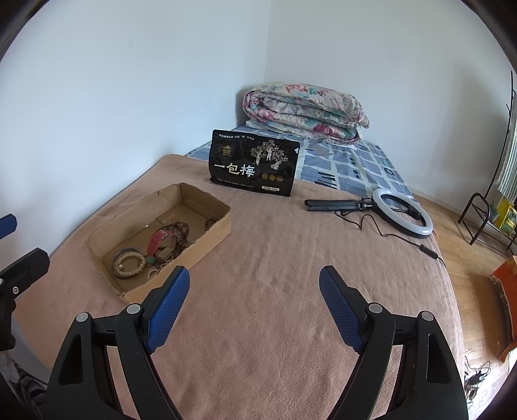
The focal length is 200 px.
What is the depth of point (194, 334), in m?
0.237
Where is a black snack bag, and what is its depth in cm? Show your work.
Position in the image: (255, 163)
Endpoints: (208, 155), (295, 169)
Size in pixels = √((295 - 208)² + (169 - 155)²) = 88 px
Actual size ≈ 23.4 cm
Depth = focal length × actual size / size in pixels = 200 × 23.4 / 88 = 53.2 cm
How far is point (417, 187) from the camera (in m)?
1.357
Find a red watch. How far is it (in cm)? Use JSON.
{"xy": [154, 243], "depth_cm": 29.6}
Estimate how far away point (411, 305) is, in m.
0.272
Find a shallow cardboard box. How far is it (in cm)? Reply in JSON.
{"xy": [207, 237], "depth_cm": 32.8}
